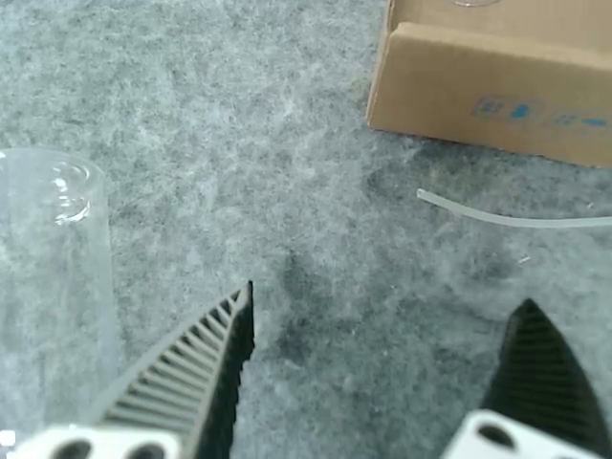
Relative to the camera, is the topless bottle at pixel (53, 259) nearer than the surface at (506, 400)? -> nope
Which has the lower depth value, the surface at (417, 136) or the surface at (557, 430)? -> the surface at (557, 430)
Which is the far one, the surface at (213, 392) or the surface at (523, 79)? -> the surface at (523, 79)
